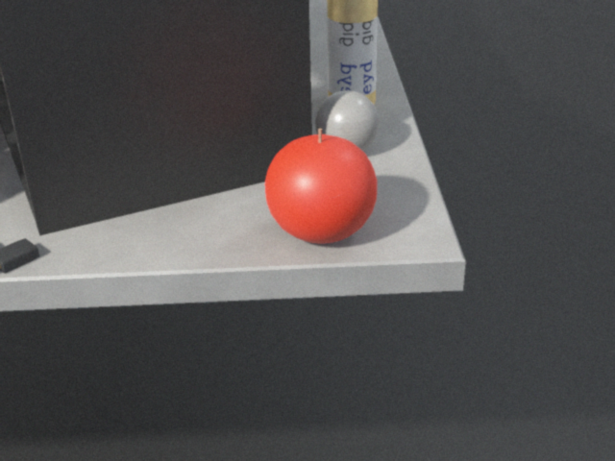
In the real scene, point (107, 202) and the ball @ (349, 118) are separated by 0.214 m, point to point.
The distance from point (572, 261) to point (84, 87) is 1.304 m.
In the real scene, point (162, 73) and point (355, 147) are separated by 0.155 m, point to point.
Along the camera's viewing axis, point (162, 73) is 0.631 m out.
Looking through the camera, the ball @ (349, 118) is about 0.717 m away.
